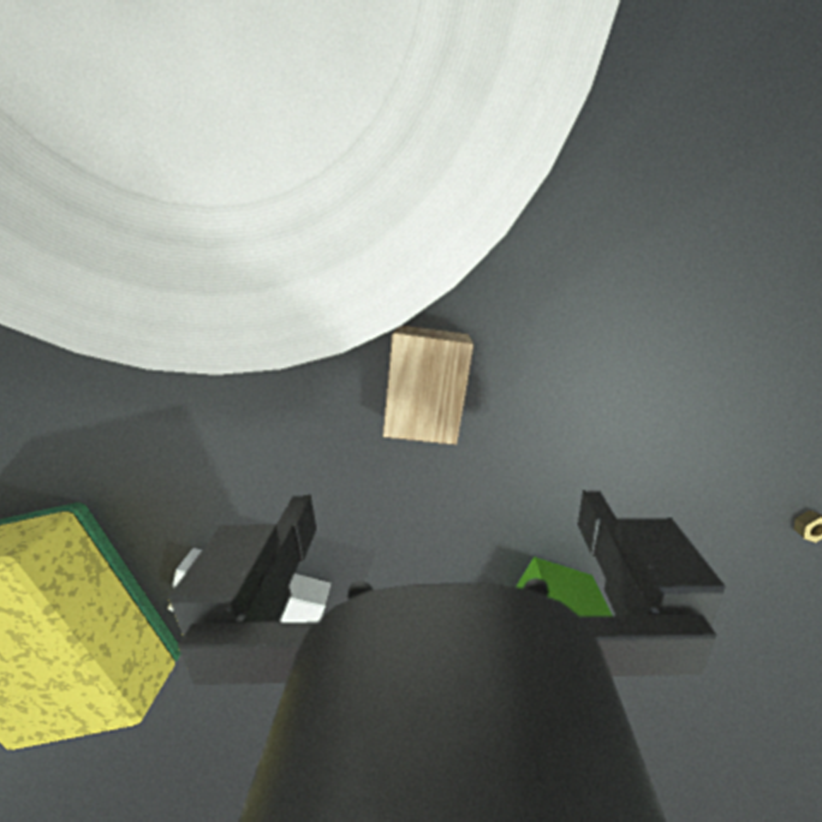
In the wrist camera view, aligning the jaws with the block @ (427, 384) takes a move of 7 mm to the left and 31 mm up.
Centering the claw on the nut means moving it 180 mm to the right and 50 mm down.
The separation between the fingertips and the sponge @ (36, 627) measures 173 mm.
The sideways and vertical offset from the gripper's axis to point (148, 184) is 99 mm to the left and 97 mm up.
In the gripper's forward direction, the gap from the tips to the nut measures 49 mm.
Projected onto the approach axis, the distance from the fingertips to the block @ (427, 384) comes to 35 mm.
